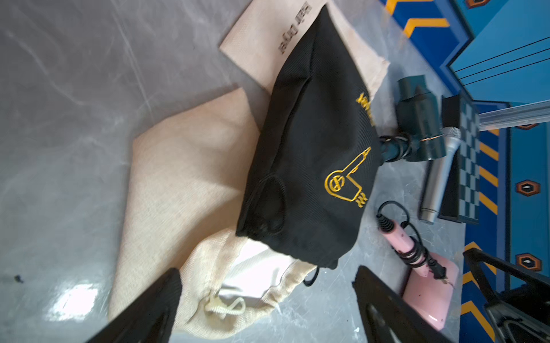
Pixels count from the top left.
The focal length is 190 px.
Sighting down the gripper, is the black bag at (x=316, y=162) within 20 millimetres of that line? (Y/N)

N.

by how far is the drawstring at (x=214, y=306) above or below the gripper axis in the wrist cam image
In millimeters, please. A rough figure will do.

107 millimetres down.

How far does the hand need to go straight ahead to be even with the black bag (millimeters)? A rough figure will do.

123 millimetres.

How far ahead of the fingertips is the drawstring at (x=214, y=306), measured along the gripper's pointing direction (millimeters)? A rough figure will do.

47 millimetres.

